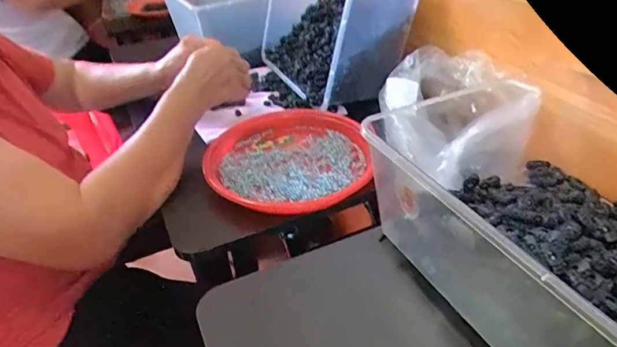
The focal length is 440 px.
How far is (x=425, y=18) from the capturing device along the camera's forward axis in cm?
73.9

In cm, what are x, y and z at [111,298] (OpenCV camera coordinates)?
(-29.0, 18.3, 65.0)

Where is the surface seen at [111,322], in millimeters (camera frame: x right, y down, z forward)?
(-282, 213, 633)

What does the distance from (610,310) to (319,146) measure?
1.383 ft

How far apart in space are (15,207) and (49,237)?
0.073 m

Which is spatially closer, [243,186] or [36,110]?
[243,186]

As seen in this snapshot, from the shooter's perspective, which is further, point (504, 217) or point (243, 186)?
point (243, 186)

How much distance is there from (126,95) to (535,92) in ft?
2.307

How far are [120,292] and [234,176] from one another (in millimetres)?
253

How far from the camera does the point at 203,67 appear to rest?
681mm

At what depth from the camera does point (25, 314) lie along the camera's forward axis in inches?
22.57

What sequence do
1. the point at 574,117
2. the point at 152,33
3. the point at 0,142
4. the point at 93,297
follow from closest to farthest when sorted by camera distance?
the point at 0,142 → the point at 574,117 → the point at 93,297 → the point at 152,33

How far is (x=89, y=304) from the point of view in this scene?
643mm

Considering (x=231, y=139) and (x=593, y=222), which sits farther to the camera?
(x=231, y=139)

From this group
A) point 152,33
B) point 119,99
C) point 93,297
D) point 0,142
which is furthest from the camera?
point 152,33

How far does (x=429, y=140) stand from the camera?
23.24 inches

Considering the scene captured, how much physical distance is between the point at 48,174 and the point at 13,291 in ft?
0.505

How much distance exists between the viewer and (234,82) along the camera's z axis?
750 mm

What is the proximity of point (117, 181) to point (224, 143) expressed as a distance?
0.174 metres

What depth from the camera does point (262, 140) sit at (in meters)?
0.708

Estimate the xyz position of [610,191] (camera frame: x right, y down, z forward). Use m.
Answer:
(0.371, 0.022, 0.539)

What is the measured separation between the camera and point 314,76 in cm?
77.3

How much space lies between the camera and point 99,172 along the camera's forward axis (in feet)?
1.828
